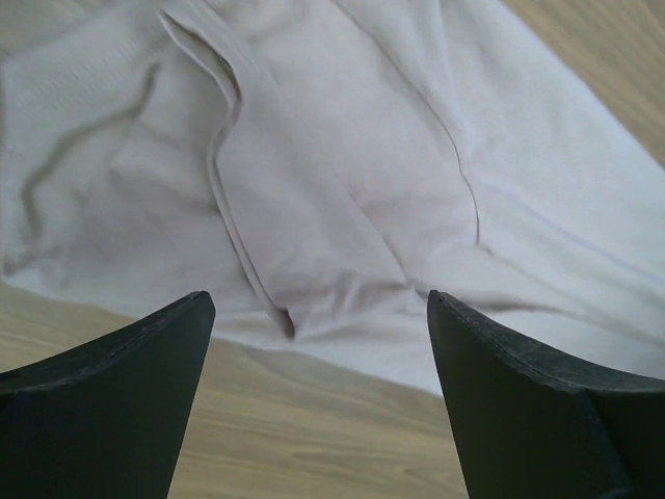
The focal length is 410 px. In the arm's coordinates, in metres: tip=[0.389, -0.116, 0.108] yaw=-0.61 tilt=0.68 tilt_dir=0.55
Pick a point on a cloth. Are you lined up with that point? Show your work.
Cloth: at (317, 163)
Going straight down, the gripper lands at: (275, 242)
Gap right in the picture ≈ 0.024 m
Gap up in the picture ≈ 0.044 m
Picture right, in the arm's axes = (cos(yaw), sin(yaw)) = (cos(-0.61), sin(-0.61)) = (0.820, -0.573)
Picture up, in the arm's axes = (-sin(yaw), cos(yaw)) = (0.573, 0.820)
Move = gap right × picture right + gap up × picture up = 0.024 × (0.820, -0.573) + 0.044 × (0.573, 0.820) = (0.045, 0.022) m
Goal = tip + move = (0.389, -0.116) + (0.045, 0.022) = (0.434, -0.094) m
Distance to move = √(0.045² + 0.022²) = 0.050 m
Lined up (within 0.02 m)? 0.050 ≥ 0.02, so no
